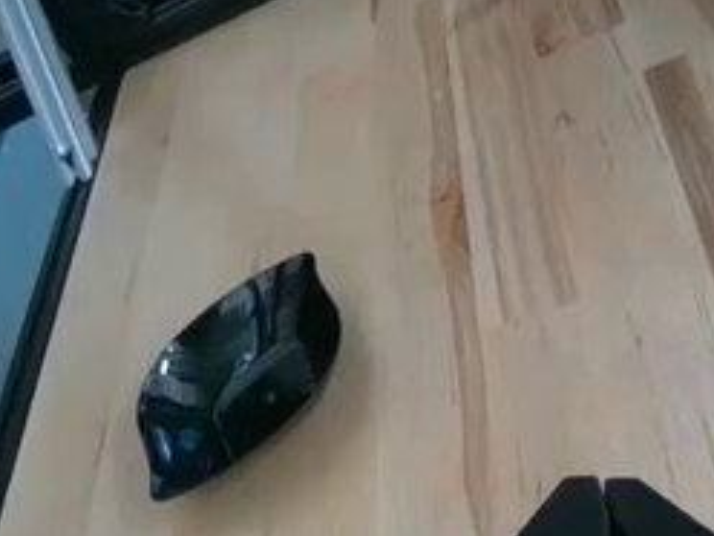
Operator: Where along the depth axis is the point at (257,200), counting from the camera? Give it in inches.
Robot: 19.1
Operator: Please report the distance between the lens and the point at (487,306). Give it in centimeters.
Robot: 35.6
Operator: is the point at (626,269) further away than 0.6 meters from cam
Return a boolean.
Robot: false
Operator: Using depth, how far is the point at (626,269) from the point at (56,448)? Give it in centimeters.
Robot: 26.5
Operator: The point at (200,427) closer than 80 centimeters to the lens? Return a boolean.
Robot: true
